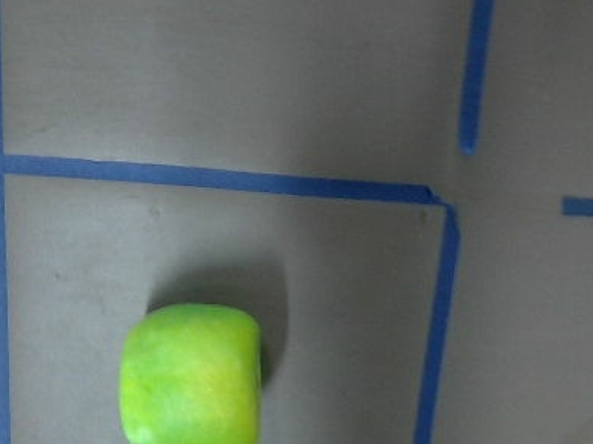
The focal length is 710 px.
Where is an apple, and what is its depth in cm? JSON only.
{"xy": [191, 355], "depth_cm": 32.6}
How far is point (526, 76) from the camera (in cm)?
35.6
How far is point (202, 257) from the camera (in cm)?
38.0
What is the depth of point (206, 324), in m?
0.338
